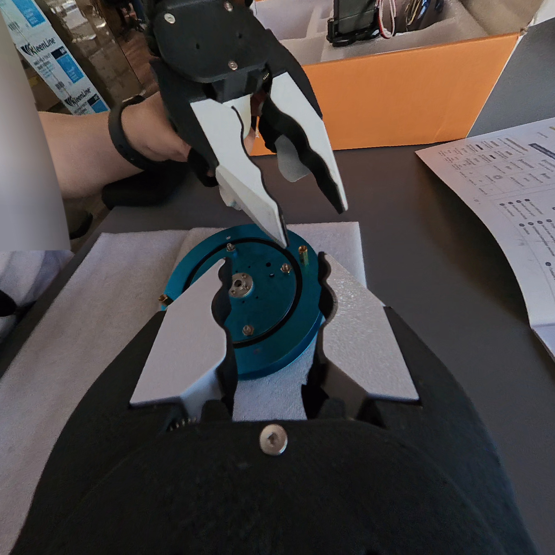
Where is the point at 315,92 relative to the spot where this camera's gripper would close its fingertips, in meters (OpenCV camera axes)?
(0.040, -0.171, 0.079)

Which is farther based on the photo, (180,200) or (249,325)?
(180,200)

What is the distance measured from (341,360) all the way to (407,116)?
28.0 cm

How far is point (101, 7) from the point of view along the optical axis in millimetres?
3720

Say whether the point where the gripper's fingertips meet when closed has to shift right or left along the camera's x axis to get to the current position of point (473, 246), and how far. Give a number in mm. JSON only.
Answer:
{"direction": "right", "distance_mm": 158}

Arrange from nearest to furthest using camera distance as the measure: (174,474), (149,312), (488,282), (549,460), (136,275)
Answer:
(174,474) < (549,460) < (488,282) < (149,312) < (136,275)

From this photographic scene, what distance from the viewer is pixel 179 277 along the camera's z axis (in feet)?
0.603

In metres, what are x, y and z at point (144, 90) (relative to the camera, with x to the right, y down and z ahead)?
(-1.504, -2.127, 2.642)

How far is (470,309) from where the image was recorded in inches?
6.35

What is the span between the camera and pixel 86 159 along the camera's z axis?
0.272 meters

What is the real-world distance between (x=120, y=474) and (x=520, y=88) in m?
0.496

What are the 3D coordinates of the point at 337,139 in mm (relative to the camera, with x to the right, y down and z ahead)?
(70, -160, 271)

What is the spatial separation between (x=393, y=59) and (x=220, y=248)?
22.3 centimetres

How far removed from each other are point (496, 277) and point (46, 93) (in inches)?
117.97

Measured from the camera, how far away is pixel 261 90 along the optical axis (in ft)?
0.560

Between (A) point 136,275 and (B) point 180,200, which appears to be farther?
(B) point 180,200

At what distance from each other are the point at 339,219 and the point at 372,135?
0.391ft

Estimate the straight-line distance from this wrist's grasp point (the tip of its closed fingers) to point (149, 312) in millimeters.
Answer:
125

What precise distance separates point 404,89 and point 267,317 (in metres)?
0.250

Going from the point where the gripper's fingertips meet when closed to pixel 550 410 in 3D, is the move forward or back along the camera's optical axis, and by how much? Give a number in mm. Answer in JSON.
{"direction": "back", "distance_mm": 26}

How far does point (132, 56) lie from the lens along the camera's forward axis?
3.272 m

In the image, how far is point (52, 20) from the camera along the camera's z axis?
187.3 cm

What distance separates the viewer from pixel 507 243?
0.165 metres

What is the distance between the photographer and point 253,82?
0.517 ft

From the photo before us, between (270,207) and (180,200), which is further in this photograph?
(180,200)

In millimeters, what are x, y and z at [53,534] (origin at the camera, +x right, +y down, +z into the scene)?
(-40, 46, 41)

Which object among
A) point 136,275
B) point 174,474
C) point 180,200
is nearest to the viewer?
point 174,474
